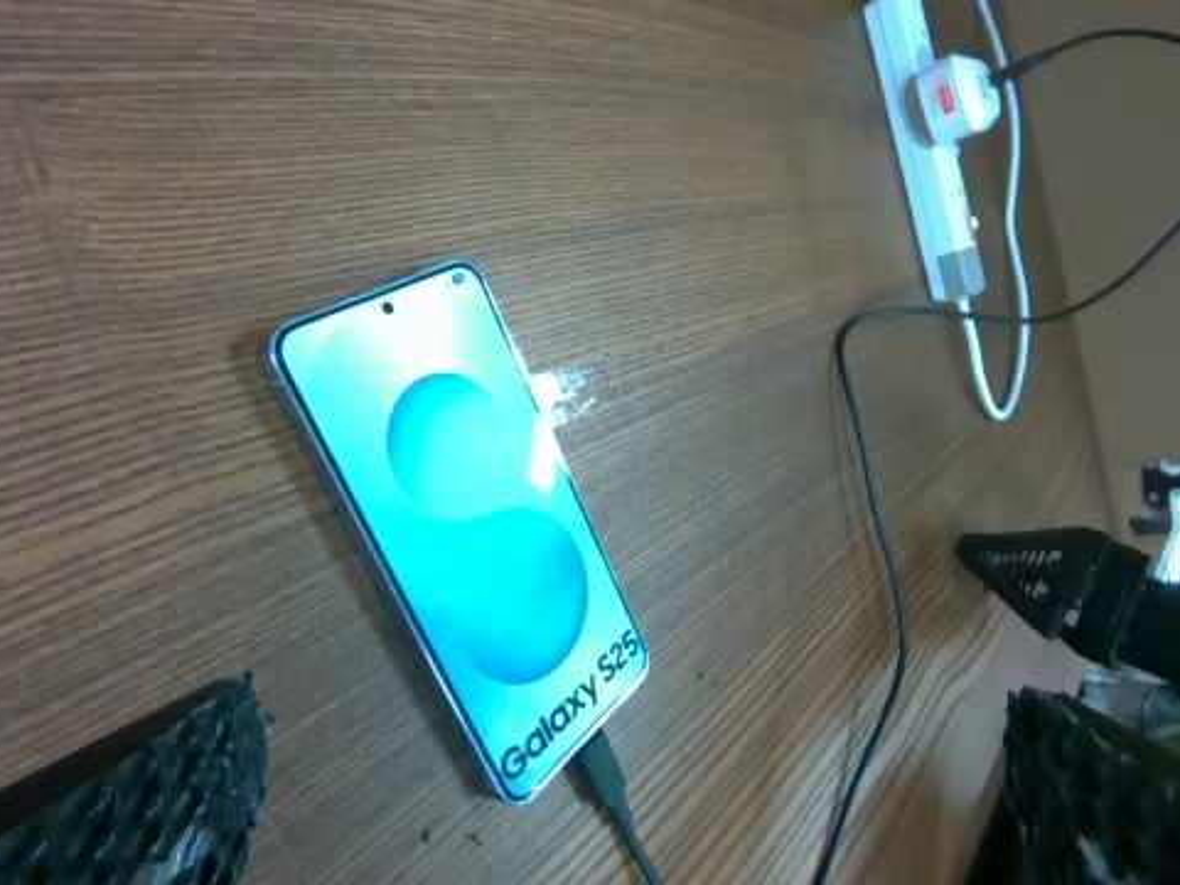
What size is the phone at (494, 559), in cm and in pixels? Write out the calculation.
Physical span ≈ 14.3 cm
Edges: (363, 297), (584, 739)
Apparent span = √((584 - 363)² + (739 - 297)²) = 494 px
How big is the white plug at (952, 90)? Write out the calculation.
Physical span ≈ 4.8 cm
Edges: (943, 61), (967, 135)
Apparent span = √((967 - 943)² + (135 - 61)²) = 78 px
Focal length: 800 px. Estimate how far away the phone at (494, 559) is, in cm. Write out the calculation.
Distance = focal length × physical span / apparent span = 800 × 14.3 / 494 = 23.2 cm
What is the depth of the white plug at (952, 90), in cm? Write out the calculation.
Distance = focal length × physical span / apparent span = 800 × 4.8 / 78 = 49.2 cm
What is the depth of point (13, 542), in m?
0.15
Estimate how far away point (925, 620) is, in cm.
45.9
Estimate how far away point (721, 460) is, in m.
0.33
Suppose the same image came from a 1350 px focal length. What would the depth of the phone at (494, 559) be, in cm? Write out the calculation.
Distance = focal length × physical span / apparent span = 1350 × 14.3 / 494 = 39.1 cm
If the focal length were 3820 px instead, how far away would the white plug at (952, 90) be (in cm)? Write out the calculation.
Distance = focal length × physical span / apparent span = 3820 × 4.8 / 78 = 235.1 cm
